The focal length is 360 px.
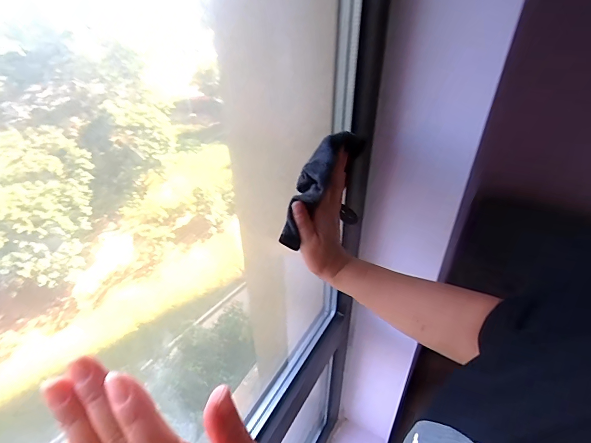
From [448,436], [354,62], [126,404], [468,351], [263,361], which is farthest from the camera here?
[263,361]

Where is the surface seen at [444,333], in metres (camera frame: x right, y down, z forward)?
(0.175, 0.132, 0.426)

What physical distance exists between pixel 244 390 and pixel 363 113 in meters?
1.323

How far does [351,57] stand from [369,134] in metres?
0.107

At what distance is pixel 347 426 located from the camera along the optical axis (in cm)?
105.2

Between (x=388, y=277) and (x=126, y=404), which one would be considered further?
(x=388, y=277)

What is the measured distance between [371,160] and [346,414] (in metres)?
0.824

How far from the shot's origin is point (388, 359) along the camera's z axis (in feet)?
3.142

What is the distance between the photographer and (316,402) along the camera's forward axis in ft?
3.583

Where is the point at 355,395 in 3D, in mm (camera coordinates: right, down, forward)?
(169, 494, 1026)

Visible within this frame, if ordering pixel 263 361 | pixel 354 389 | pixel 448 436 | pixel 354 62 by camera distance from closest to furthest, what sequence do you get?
pixel 448 436, pixel 354 62, pixel 354 389, pixel 263 361

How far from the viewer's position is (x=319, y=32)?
48.0 centimetres

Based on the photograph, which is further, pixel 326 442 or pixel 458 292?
pixel 326 442

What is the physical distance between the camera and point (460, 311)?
424 mm

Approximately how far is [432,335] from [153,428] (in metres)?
0.352

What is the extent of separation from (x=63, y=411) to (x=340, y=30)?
45.0cm

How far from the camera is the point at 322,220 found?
0.430 metres

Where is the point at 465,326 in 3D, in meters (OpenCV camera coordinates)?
(0.195, 0.121, 0.416)

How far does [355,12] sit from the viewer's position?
423 millimetres

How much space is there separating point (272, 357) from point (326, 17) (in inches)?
41.05

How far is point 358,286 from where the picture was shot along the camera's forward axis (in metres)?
0.459

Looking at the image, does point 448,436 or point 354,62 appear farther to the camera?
point 354,62

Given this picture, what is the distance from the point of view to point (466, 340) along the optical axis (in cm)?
41.3
